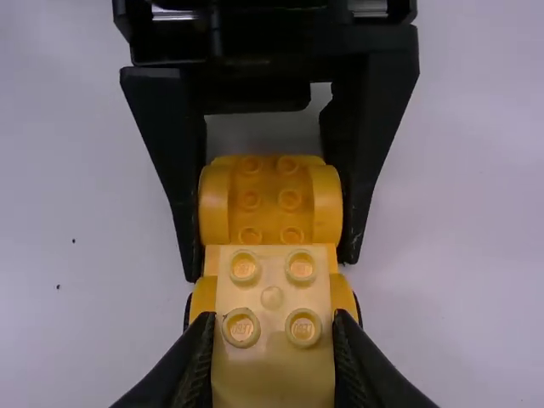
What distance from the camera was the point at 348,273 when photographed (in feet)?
0.48

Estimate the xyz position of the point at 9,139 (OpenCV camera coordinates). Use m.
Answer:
(-0.137, -0.035, 0.171)

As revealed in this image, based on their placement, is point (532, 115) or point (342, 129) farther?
point (532, 115)

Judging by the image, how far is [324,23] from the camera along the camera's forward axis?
0.330 feet

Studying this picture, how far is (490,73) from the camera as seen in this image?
202 mm

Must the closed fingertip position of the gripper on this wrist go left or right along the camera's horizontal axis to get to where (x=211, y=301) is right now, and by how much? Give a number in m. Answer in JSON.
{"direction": "left", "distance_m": 0.018}

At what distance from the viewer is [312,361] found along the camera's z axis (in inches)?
3.24

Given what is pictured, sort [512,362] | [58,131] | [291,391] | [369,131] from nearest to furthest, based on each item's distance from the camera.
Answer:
[291,391] < [369,131] < [512,362] < [58,131]

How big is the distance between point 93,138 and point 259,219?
4.56 inches

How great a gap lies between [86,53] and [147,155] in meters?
0.09

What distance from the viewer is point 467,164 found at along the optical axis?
0.17 m

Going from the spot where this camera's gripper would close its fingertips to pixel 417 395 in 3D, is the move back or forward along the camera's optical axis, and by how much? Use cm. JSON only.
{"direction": "back", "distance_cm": 4.0}

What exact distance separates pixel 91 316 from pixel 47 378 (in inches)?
1.00

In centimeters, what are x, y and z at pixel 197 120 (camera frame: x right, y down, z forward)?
(-2.8, -3.2, 12.1)

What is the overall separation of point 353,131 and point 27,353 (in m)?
0.15

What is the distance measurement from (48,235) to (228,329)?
0.11 meters

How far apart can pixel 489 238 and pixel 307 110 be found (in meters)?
0.11

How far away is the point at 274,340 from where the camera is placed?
0.08 meters

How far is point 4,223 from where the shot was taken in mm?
151

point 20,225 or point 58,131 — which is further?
point 58,131

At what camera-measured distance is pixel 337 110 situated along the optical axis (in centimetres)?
12.8

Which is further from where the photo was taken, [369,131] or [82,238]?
[82,238]

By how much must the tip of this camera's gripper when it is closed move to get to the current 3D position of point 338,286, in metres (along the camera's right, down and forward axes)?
(0.019, -0.011, 0.005)

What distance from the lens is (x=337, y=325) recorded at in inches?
3.30

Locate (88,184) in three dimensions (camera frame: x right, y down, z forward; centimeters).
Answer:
(-9.0, -1.1, 16.1)

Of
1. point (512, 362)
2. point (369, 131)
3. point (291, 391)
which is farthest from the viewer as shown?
point (512, 362)

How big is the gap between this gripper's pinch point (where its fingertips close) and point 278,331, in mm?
10
